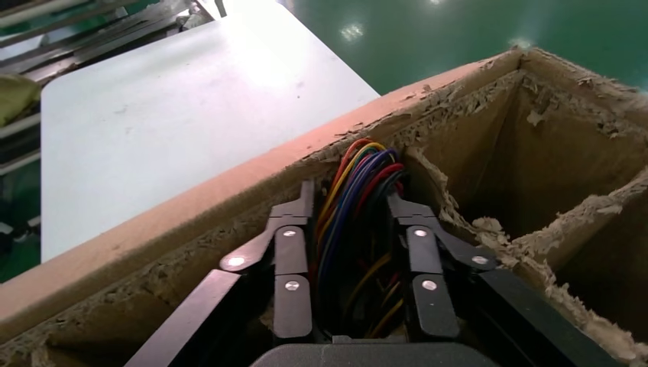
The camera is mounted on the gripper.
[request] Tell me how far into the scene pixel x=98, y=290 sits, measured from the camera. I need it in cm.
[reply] Depth: 14.4 centimetres.
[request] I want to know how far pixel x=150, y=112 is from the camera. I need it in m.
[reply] Around 0.638 metres.
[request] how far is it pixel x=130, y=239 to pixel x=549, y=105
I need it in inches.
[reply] roughly 9.5 inches
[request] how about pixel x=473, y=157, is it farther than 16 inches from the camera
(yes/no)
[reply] No
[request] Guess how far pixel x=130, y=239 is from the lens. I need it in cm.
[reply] It's roughly 16.0 centimetres from the lens.
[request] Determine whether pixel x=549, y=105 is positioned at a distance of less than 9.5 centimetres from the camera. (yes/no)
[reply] No
